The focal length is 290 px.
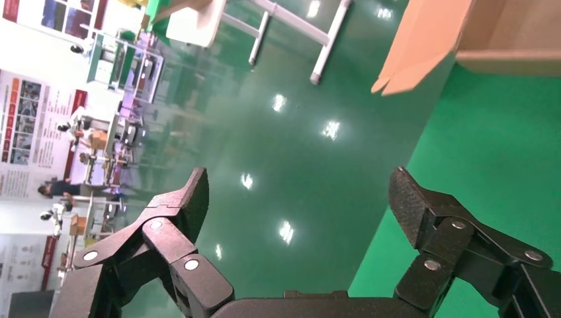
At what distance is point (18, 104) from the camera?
407.5 cm

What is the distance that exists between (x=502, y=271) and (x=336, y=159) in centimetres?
136.1

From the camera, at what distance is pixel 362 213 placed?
1276mm

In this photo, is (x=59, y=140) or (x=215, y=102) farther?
(x=59, y=140)

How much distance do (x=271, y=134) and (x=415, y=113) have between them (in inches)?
38.52

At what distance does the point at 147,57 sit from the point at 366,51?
3891 mm

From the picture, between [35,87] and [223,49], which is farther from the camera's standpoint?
[35,87]

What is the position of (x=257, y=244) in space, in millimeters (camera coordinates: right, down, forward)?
(-154, 533, 1865)

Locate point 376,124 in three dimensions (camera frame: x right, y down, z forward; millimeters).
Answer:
(424, -167, 1280)

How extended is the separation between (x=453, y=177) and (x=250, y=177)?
69.83 inches

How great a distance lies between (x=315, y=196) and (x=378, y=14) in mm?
934

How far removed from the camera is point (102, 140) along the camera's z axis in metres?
4.367

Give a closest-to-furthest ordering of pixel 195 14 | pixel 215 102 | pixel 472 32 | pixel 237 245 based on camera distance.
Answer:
pixel 472 32
pixel 195 14
pixel 237 245
pixel 215 102

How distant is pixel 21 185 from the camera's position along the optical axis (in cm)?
442.6

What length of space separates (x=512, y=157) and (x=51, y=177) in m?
5.754

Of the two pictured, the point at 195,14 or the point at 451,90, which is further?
the point at 195,14

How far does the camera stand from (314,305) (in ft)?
0.234

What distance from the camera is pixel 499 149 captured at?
295mm

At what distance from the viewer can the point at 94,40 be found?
13.069 feet

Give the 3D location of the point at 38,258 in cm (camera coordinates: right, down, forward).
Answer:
(-380.4, 150.8, 446.9)

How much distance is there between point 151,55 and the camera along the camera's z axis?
14.047 ft

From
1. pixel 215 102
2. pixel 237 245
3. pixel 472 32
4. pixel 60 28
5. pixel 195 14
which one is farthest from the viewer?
pixel 60 28

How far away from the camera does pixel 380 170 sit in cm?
123.5
